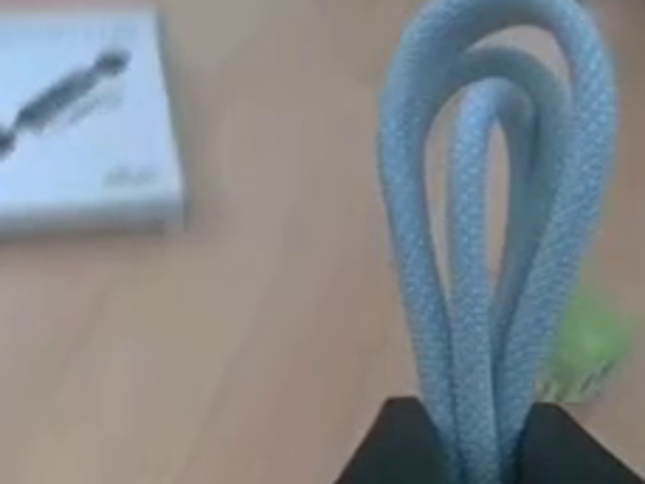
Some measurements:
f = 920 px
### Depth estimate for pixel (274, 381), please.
29.5 centimetres

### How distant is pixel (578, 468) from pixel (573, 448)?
0.5 centimetres

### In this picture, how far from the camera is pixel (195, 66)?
41.3 centimetres

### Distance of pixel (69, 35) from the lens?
39.2 centimetres

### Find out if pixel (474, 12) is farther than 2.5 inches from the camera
yes

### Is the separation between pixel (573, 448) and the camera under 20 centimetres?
yes

